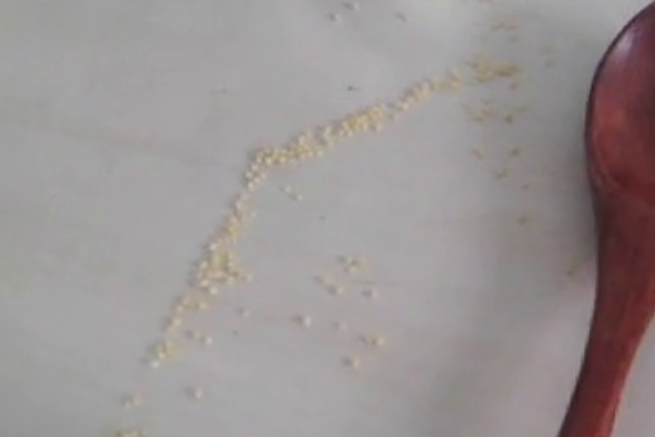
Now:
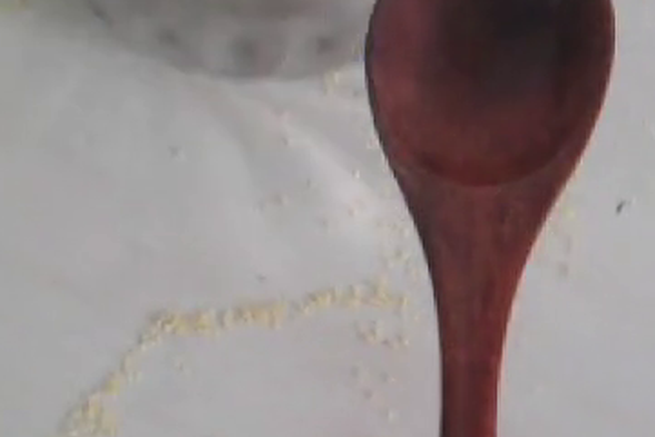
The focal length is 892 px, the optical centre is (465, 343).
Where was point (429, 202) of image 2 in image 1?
moved
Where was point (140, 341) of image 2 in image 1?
[246, 181]
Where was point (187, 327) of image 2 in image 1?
[289, 155]
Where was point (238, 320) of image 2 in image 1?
[338, 133]
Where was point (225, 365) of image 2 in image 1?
[337, 182]
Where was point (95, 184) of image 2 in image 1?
[164, 43]
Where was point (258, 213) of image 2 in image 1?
[331, 25]
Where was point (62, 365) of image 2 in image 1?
[177, 222]
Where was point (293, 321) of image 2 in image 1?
[394, 122]
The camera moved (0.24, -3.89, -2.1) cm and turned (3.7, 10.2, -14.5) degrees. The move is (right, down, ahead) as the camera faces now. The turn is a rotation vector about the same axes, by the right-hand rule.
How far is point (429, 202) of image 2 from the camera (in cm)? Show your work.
Match in image 1: it moved, so can't triangulate
Depth by eye ≈ 10.8 cm
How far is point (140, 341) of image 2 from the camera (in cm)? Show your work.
Match in image 1: (246, 181)
Lens distortion: small
With the camera's turn undone = (246, 181) rotated by (-3.7, -10.2, 14.5) degrees = (117, 160)
Shift in y = 160 − 341 = -181 px
Pixels from centre = 160 − 343 = -183 px
Depth = (focal length × move down − pixels from centre × move ahead) ÷ shift = (892 × (-3.89) − (-183) × (-2.1)) ÷ (-181) = (-3469.88 − 384.3) ÷ (-181) = -3854.18 ÷ (-181) = 21.3 cm
